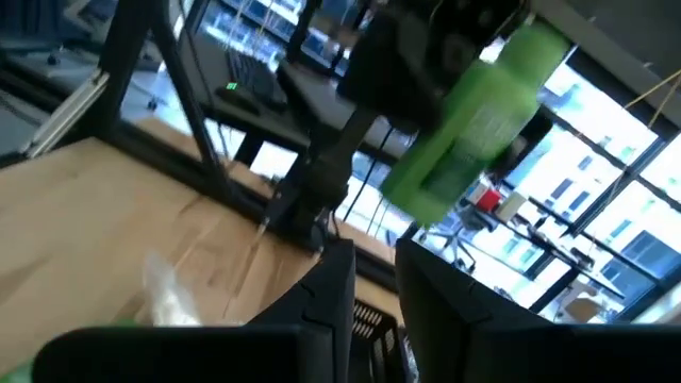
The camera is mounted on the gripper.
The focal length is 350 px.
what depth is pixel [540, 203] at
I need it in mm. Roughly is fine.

3644 mm

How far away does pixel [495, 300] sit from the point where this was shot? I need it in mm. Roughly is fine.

66 mm

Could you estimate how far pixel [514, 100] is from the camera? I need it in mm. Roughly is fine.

147 mm

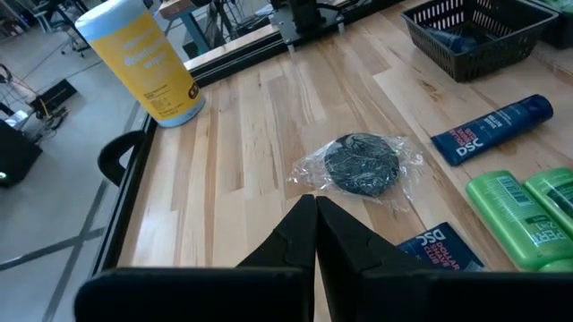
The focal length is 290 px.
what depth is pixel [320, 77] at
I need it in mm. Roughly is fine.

495 mm

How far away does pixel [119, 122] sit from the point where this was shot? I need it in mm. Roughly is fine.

2887 mm

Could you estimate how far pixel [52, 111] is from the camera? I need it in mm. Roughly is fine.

3618 mm

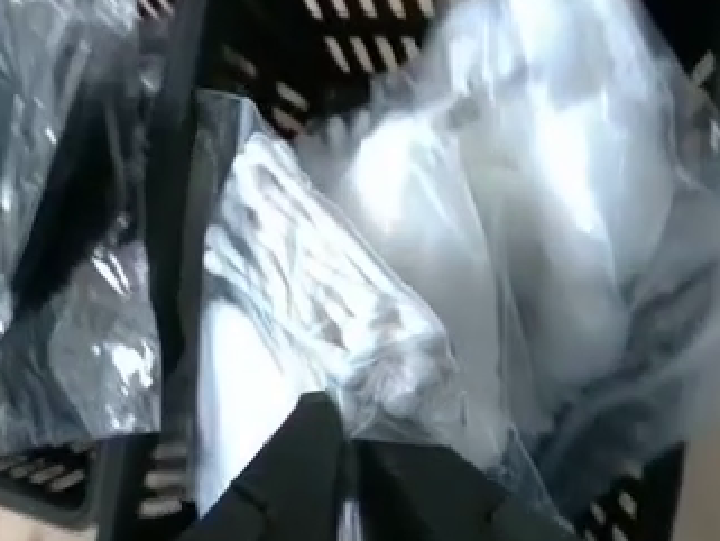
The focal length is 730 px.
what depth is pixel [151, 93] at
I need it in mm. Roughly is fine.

163 mm

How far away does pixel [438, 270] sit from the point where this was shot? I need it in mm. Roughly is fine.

124 mm

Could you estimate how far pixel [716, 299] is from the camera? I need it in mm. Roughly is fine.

120 mm

